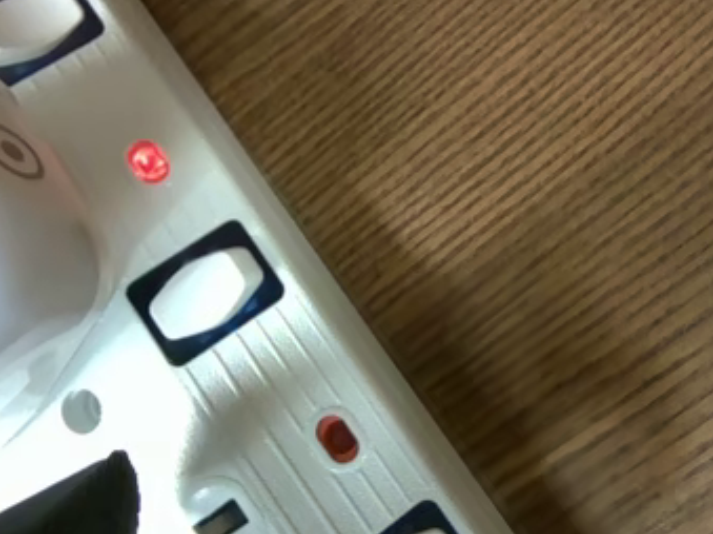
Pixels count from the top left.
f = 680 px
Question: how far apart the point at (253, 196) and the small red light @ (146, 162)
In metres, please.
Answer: Around 0.018 metres, point to point.

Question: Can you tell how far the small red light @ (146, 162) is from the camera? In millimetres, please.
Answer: Depth: 118 millimetres.

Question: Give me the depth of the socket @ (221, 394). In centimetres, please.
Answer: It's roughly 11.3 centimetres from the lens.

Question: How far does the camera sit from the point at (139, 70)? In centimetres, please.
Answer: It's roughly 12.1 centimetres from the lens.

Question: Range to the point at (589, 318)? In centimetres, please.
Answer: 11.6 centimetres.

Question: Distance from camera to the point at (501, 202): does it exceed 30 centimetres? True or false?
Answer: false

